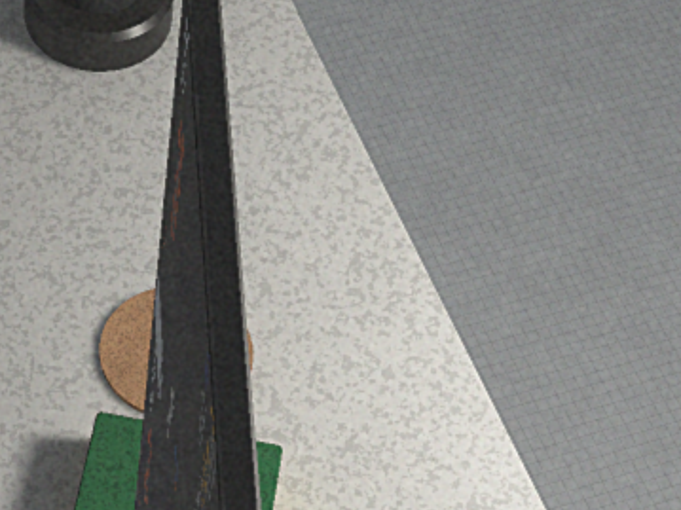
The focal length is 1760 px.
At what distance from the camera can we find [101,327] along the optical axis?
0.989 meters

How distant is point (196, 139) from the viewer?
0.456m

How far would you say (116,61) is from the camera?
1.085 meters

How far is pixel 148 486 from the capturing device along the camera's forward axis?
0.654m
